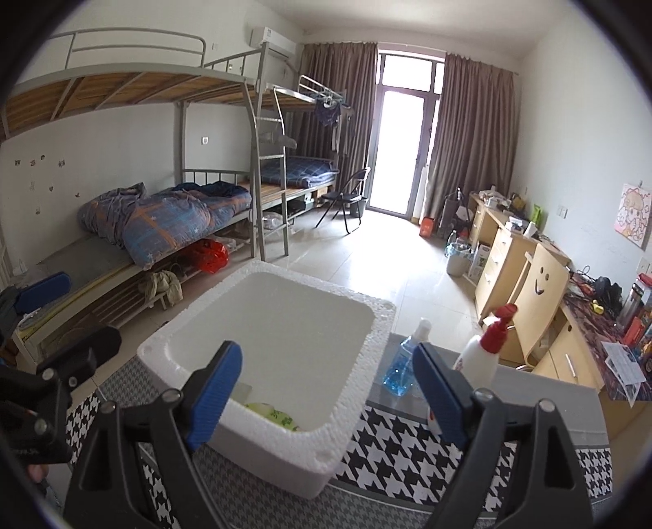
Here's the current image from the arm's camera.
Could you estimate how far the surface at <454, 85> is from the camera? about 227.5 centimetres
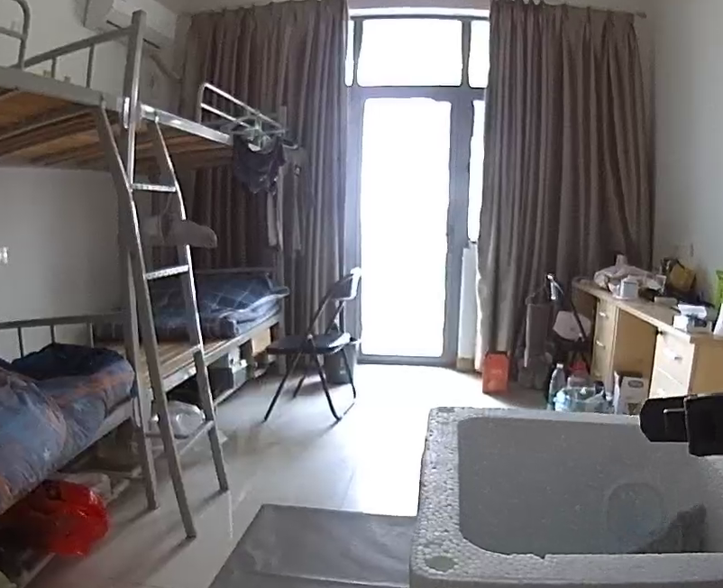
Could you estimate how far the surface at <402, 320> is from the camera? about 391.4 centimetres
